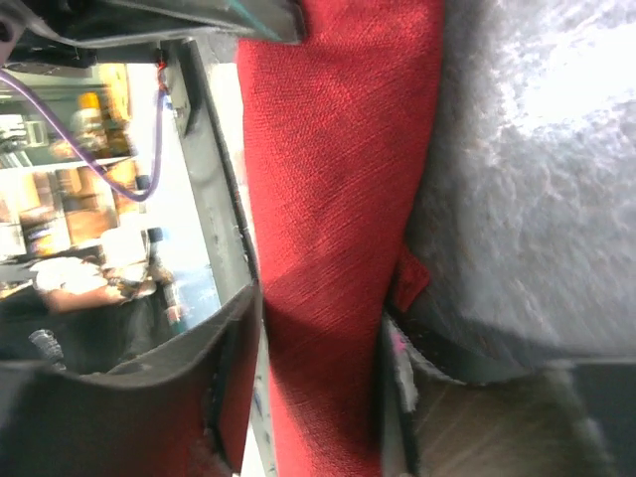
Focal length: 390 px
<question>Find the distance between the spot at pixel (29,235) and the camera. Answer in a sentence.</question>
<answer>The distance from the camera to the spot at pixel (29,235) is 304.4cm.</answer>
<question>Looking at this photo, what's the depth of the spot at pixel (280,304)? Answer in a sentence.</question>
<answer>As far as I can tell, the spot at pixel (280,304) is 11.8cm from the camera.</answer>
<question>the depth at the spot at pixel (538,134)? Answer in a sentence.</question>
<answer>Along the camera's viewing axis, the spot at pixel (538,134) is 8.2cm out.</answer>
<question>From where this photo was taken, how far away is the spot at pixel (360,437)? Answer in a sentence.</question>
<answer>Seen from the camera, the spot at pixel (360,437) lies at a depth of 11.9cm.</answer>
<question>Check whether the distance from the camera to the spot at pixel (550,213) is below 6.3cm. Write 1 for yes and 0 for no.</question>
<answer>0</answer>
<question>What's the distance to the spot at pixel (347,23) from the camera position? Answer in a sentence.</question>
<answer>The spot at pixel (347,23) lies at roughly 9.9cm from the camera.</answer>
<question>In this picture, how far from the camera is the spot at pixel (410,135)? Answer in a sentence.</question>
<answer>The spot at pixel (410,135) has a depth from the camera of 10.2cm.</answer>
